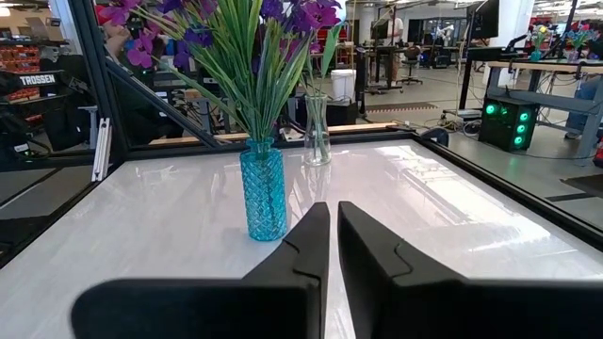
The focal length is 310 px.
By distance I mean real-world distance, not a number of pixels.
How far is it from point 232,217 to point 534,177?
282.2 centimetres

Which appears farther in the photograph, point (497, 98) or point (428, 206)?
point (497, 98)

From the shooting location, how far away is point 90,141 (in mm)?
713

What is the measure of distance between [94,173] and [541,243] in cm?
77.2

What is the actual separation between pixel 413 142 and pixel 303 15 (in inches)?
21.95

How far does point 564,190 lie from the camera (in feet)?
7.31

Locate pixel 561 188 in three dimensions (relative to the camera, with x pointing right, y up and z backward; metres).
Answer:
(1.944, -0.160, -2.245)

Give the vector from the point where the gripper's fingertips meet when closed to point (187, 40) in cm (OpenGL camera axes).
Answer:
(-12.5, 14.8, -19.9)

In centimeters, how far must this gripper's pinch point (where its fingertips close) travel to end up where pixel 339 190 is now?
43.1

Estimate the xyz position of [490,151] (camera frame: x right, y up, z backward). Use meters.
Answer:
(1.924, 0.164, -3.056)

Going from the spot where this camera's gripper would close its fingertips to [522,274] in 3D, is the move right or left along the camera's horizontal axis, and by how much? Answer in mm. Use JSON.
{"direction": "right", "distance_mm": 238}

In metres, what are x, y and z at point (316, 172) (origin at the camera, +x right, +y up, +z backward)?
(0.032, -0.011, -0.615)

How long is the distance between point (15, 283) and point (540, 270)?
58.9 centimetres

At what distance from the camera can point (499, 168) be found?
104.28 inches

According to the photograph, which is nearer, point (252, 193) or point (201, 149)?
point (252, 193)

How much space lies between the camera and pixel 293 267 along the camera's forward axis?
0.203 feet

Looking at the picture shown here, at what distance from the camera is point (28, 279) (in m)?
0.34

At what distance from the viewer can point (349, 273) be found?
0.301 ft

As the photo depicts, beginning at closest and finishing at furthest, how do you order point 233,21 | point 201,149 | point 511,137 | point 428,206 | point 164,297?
point 164,297
point 233,21
point 428,206
point 201,149
point 511,137

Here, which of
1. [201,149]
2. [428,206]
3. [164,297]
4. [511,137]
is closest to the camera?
[164,297]

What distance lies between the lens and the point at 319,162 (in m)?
0.66

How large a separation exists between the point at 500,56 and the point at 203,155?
3.73 meters

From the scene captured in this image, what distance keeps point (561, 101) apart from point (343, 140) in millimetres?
3022

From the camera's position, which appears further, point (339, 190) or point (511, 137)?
point (511, 137)

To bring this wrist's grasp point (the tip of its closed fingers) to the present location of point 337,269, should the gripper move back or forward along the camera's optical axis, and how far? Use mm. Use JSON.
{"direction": "forward", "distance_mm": 241}

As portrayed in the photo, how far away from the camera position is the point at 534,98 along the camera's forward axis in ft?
9.66

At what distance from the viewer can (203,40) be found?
0.31 metres
